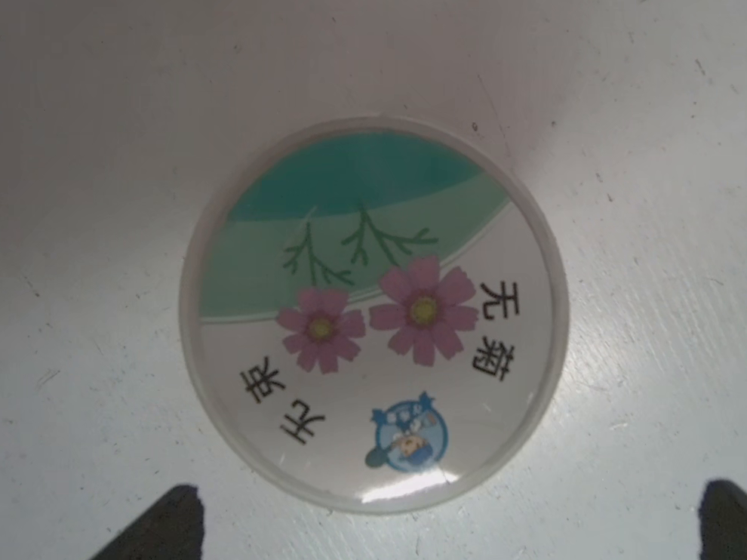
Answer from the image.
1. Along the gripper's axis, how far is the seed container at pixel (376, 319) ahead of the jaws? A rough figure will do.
roughly 2 cm
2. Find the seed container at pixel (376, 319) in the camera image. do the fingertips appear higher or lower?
lower
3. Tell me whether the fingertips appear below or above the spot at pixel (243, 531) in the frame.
above
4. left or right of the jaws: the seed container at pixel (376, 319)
left
